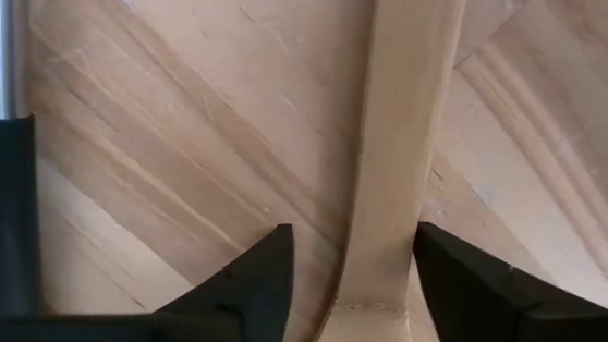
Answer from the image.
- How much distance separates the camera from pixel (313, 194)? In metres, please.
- 0.097 metres
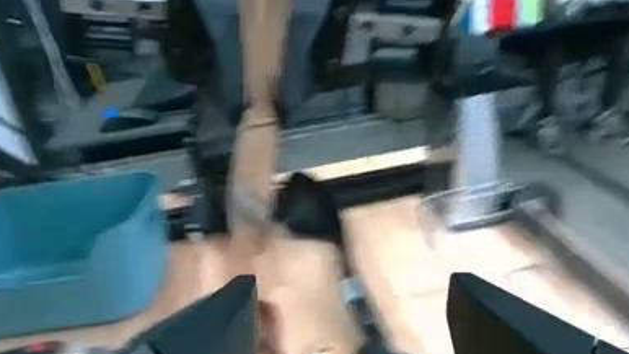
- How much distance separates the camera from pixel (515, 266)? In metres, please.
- 0.601 metres
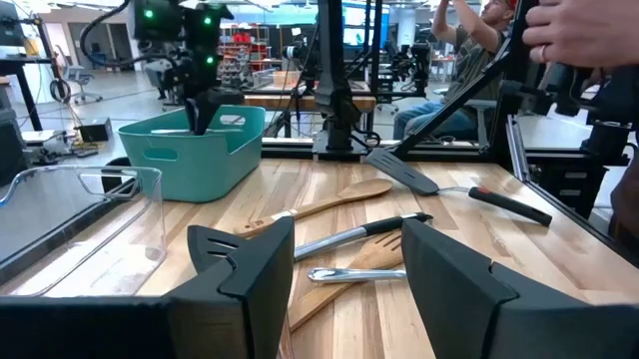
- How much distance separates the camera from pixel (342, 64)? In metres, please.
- 0.697 metres
